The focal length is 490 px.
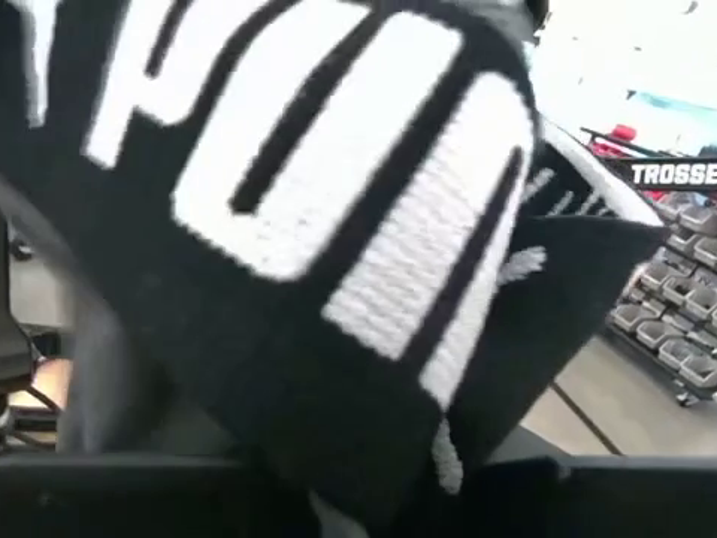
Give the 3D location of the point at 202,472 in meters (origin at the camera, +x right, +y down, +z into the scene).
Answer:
(-0.012, 0.015, 0.035)

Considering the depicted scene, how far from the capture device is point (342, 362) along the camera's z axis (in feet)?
0.17

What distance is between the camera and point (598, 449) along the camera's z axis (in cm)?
219.7

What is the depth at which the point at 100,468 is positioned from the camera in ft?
0.11

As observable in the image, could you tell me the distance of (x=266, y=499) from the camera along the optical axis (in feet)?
0.11

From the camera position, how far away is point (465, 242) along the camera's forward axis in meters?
0.06

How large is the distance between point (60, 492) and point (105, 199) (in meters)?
0.03

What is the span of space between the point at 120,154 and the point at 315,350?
32 mm

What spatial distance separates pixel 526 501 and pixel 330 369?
2.2 centimetres

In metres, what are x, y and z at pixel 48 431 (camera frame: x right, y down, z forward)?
(-0.351, 0.183, 0.517)

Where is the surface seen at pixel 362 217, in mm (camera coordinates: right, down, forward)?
(0, -6, 54)

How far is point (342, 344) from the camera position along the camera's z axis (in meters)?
0.05

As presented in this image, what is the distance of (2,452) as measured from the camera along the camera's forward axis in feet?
1.57

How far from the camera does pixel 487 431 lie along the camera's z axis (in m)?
0.06

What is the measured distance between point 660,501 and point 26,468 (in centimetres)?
4.6

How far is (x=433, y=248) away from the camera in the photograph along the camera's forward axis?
5.5 cm
